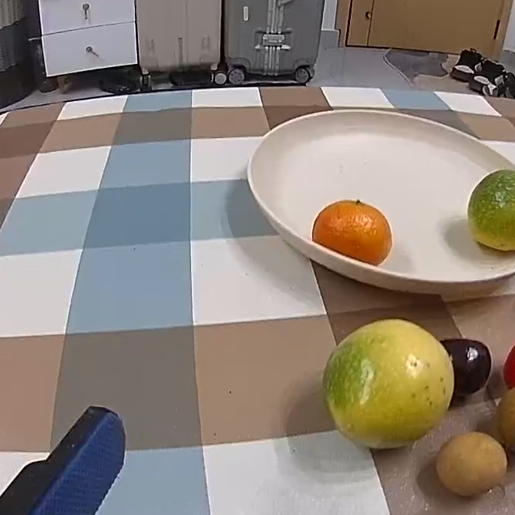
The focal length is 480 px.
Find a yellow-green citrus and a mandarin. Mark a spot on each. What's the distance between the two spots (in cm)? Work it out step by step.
Yellow-green citrus: at (388, 382), depth ≈ 20.0 cm
Mandarin: at (352, 232), depth ≈ 30.5 cm
Gap in the image plane ≈ 7.4 cm
Depth gap = 30.5 - 20.0 = 10.5 cm
Total distance = √(gap in the image plane² + depth gap²) = √(7.4² + 10.5²) = 12.8 cm
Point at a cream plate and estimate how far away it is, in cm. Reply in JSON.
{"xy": [334, 153], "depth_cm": 44.3}
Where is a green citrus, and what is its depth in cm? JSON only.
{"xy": [509, 211], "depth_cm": 32.4}
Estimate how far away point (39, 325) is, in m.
0.266
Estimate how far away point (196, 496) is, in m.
0.204
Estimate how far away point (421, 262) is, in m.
0.342
